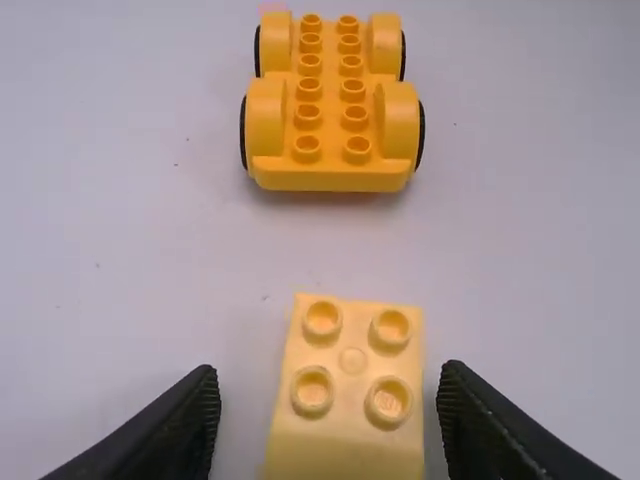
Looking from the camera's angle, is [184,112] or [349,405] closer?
[349,405]

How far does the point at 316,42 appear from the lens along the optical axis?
0.516 ft

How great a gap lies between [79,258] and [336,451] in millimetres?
100

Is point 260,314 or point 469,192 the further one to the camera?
point 469,192

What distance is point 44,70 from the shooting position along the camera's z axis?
18.0cm

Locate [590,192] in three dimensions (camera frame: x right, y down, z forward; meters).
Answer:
(0.101, -0.020, 0.150)

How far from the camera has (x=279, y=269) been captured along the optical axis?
0.12 m

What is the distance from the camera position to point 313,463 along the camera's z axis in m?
0.08

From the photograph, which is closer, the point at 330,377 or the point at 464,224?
the point at 330,377

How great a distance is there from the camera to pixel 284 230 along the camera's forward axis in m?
0.13

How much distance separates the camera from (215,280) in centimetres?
12.2

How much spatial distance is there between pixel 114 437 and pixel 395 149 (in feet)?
0.34

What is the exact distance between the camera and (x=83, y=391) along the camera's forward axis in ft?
0.33

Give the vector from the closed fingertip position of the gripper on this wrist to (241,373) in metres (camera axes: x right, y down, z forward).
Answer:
(-0.024, 0.001, 0.011)

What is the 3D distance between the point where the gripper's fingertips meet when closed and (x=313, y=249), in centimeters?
4.8

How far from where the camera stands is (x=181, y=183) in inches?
5.66

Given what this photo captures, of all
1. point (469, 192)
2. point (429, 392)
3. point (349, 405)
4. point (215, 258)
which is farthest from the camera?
point (469, 192)

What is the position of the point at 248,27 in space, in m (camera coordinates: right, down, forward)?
(-0.043, -0.117, 0.210)

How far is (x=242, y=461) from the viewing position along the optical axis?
0.09 m

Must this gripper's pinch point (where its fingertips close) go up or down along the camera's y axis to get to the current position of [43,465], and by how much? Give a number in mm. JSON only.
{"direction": "down", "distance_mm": 18}

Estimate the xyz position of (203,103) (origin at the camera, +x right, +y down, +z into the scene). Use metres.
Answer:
(-0.055, -0.062, 0.171)

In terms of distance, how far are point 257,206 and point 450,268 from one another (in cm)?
6.9

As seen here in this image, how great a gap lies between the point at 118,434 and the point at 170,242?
76 millimetres

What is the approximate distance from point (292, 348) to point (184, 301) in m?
0.04

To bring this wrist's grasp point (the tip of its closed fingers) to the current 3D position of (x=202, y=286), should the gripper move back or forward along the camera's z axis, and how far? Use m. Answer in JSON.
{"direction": "forward", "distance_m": 0.025}

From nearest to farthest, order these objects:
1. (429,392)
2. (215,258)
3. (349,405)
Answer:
(349,405) < (429,392) < (215,258)
